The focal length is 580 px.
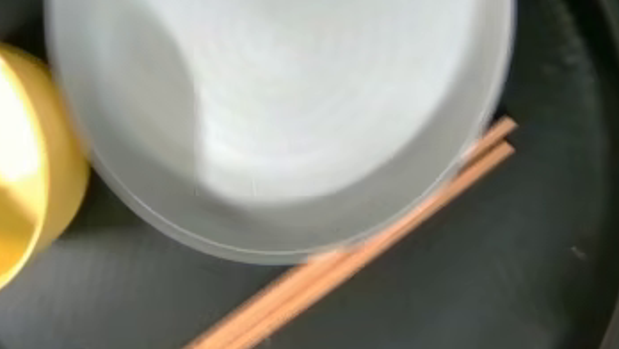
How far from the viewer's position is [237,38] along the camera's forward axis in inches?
9.93

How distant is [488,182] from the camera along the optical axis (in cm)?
23.4

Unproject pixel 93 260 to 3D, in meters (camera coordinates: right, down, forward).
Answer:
(-0.110, 0.044, 0.293)

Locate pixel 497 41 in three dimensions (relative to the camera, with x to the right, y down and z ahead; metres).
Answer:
(0.070, -0.049, 0.216)

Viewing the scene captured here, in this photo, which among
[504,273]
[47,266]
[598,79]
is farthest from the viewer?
[47,266]

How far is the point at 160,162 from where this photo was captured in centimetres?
26.9

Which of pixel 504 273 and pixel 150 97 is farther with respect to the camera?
pixel 150 97

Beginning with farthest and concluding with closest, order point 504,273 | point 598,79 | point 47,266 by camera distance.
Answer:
point 47,266 > point 504,273 > point 598,79

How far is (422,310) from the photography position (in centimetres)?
25.0

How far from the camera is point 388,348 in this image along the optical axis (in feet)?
0.844

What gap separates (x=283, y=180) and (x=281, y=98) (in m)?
0.036

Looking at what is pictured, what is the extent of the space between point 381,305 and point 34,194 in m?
0.181

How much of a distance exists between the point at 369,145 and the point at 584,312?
108 mm

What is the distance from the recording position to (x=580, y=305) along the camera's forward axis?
0.230 meters

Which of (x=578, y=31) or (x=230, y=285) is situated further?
(x=230, y=285)

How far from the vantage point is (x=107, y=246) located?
0.948ft

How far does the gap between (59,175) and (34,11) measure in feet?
0.288

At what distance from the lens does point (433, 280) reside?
0.247 metres

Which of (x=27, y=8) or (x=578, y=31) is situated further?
(x=27, y=8)

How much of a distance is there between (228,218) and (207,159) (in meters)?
0.029

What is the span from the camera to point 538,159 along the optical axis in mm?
227

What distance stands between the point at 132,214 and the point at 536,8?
7.95 inches

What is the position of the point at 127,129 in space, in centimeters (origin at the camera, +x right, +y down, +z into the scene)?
(-8.6, -2.1, 27.1)
